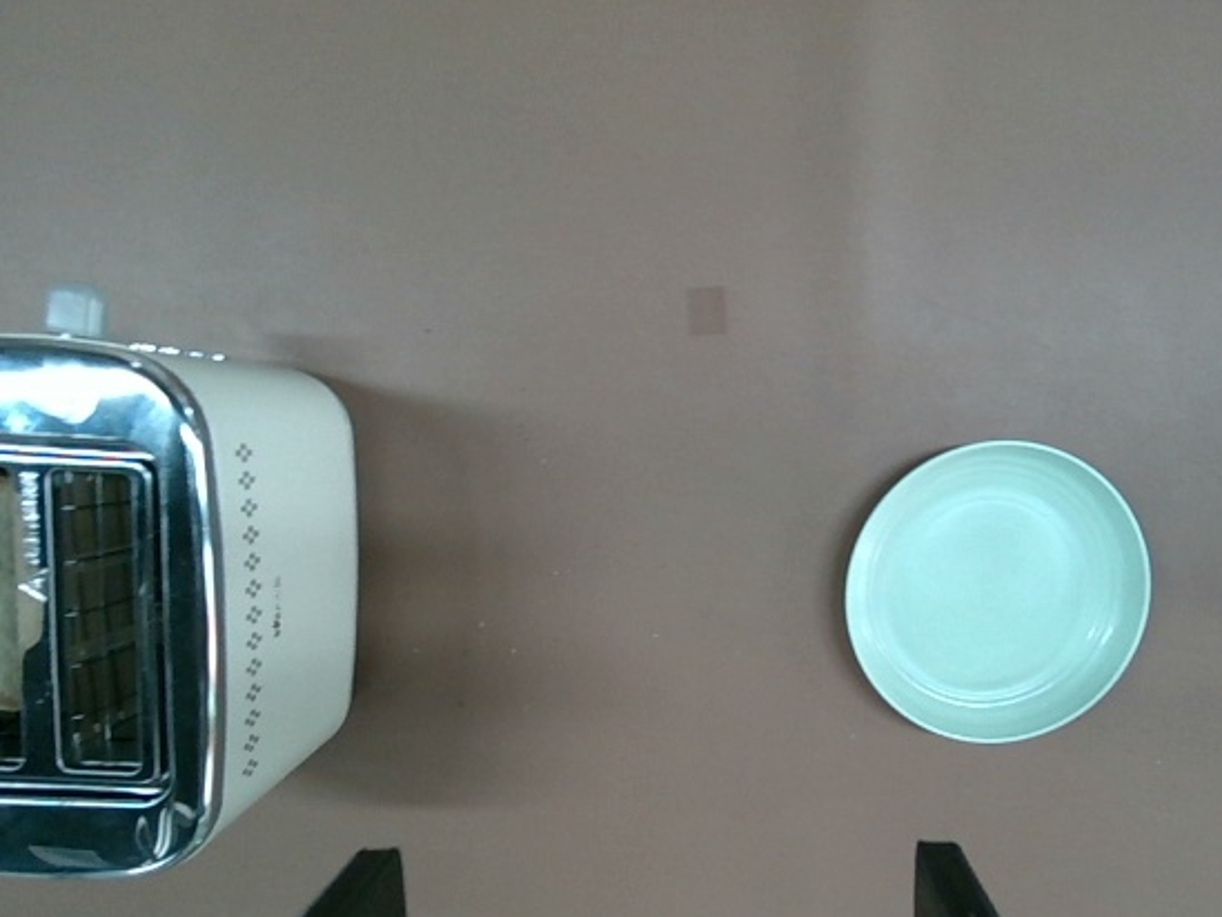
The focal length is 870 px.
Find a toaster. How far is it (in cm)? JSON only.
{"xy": [181, 484], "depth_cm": 37.5}
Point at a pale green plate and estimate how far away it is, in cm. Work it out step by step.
Position in the image: (996, 579)
Edges: (846, 592), (1149, 592)
Span in the image = 1149 − 846 = 303 px
Physical span ≈ 19.9 cm
Depth = focal length × physical span / span in the image = 870 × 19.9 / 303 = 57.1 cm
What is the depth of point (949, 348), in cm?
55.5
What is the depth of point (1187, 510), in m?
0.573
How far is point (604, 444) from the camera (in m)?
0.558
